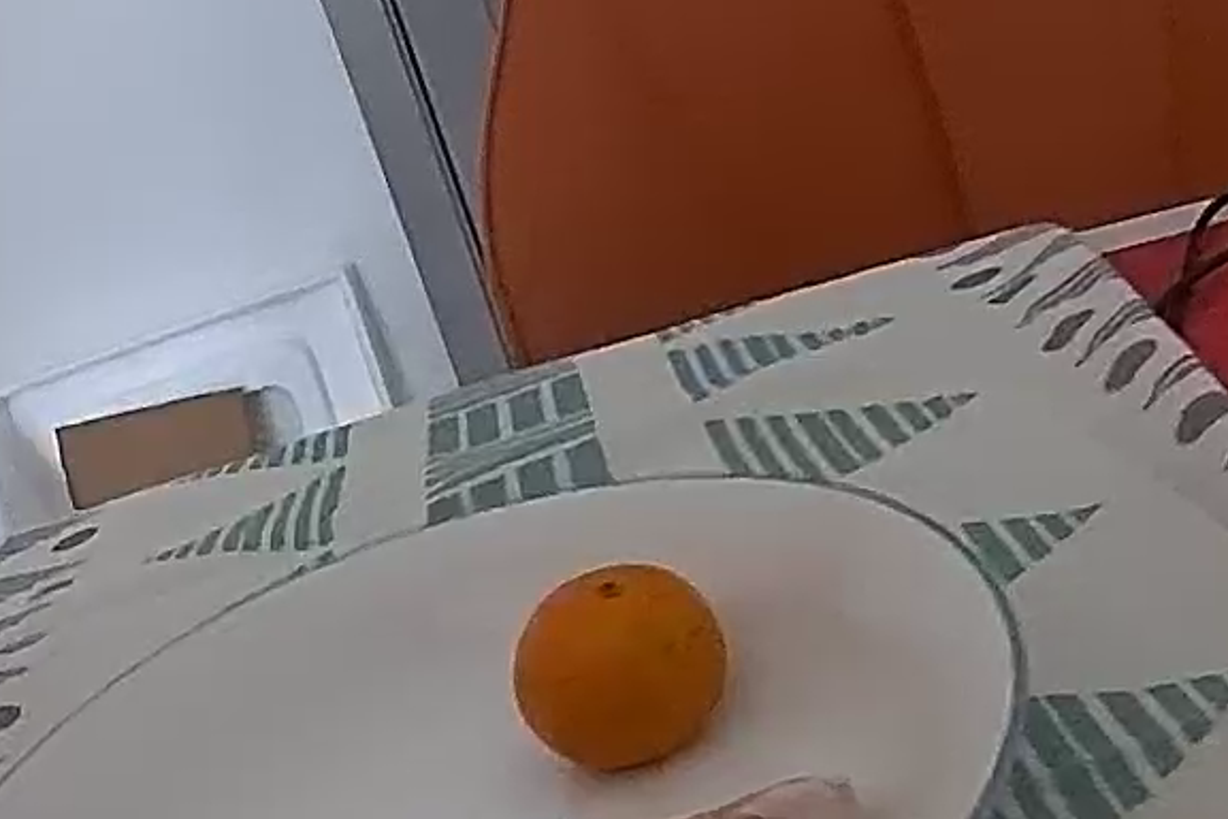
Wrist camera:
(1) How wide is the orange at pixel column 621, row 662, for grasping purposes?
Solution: 41 mm
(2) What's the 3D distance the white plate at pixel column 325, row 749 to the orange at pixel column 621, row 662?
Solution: 76 mm
